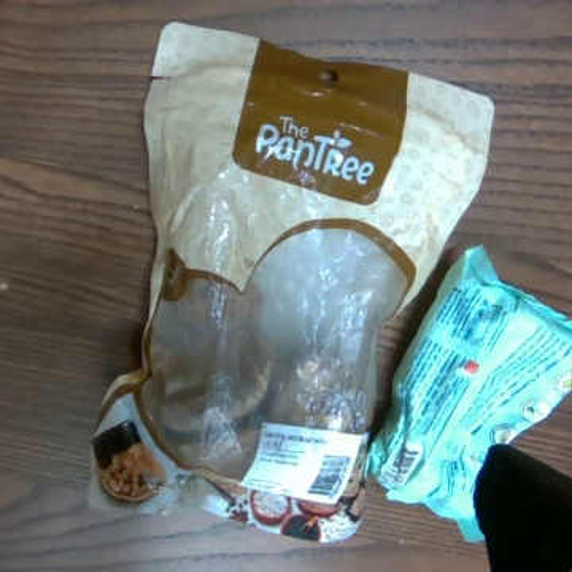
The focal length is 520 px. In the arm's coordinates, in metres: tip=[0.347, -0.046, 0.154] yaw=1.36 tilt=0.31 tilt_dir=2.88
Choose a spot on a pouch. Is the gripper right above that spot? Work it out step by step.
Pouch: pixel (296, 286)
Where the gripper would land: (211, 325)
Error right in the image ≈ 0.038 m
Error up in the image ≈ 0.015 m
Image right, in the arm's axes = (cos(yaw), sin(yaw)) = (cos(1.36), sin(1.36)) = (0.209, 0.978)
Image up, in the arm's axes = (-sin(yaw), cos(yaw)) = (-0.978, 0.209)
Move = error right · image right + error up · image up = 0.038 · (0.209, 0.978) + 0.015 · (-0.978, 0.209) = (-0.007, 0.040) m
New position = tip + move = (0.347, -0.046) + (-0.007, 0.040) = (0.340, -0.006) m
Distance to move = √((-0.007)² + 0.040²) = 0.041 m
Lined up (within 0.02 m)? 0.041 ≥ 0.02, so no
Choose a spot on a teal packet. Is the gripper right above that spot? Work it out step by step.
Teal packet: pixel (486, 390)
Where the gripper would land: (211, 325)
Error right in the image ≈ 0.124 m
Error up in the image ≈ -0.031 m
Image right, in the arm's axes = (cos(yaw), sin(yaw)) = (cos(1.36), sin(1.36)) = (0.209, 0.978)
Image up, in the arm's axes = (-sin(yaw), cos(yaw)) = (-0.978, 0.209)
Move = error right · image right + error up · image up = 0.124 · (0.209, 0.978) + (-0.031) · (-0.978, 0.209) = (0.056, 0.115) m
New position = tip + move = (0.347, -0.046) + (0.056, 0.115) = (0.403, 0.069) m
Distance to move = √(0.056² + 0.115²) = 0.128 m
Lined up (within 0.02 m)? 0.128 ≥ 0.02, so no
